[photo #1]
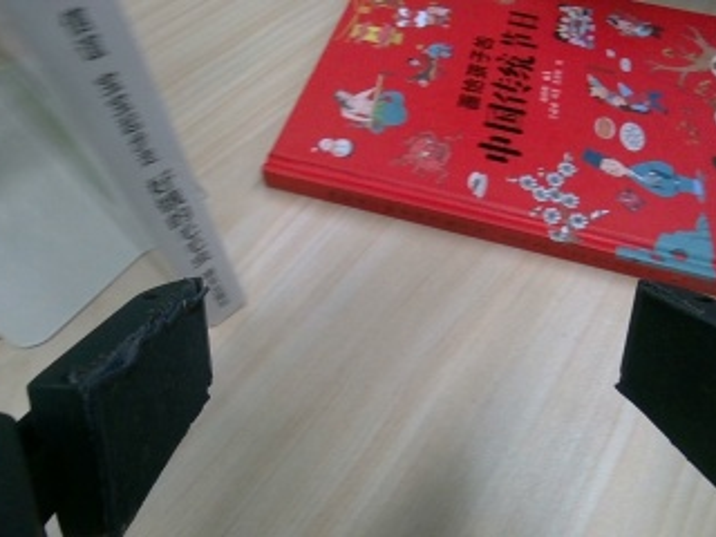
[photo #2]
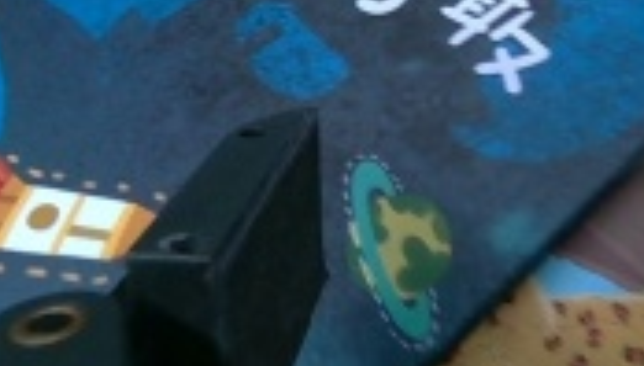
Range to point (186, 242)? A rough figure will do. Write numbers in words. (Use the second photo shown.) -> seventy millimetres
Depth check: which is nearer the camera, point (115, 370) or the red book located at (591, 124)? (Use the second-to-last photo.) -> point (115, 370)
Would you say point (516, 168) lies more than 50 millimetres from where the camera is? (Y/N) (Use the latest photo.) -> Y
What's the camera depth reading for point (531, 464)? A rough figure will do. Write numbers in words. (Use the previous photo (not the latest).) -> one hundred fifty millimetres
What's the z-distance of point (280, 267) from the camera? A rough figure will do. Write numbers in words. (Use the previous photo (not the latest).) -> one hundred eighty-four millimetres
